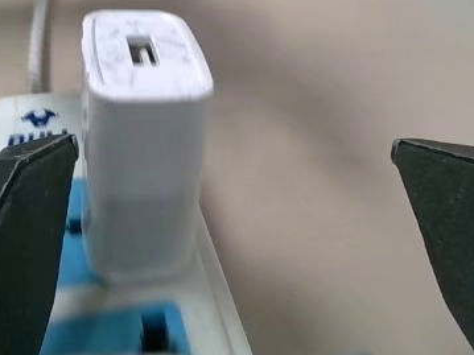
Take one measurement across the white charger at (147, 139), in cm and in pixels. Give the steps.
Physical size ≈ 6.7 cm
Endpoints: (146, 10), (149, 278)
Size in pixels = √((149 − 146)² + (278 − 10)²) = 268 px
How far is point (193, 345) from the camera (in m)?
0.118
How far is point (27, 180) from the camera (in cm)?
7.6
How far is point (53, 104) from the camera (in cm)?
18.2
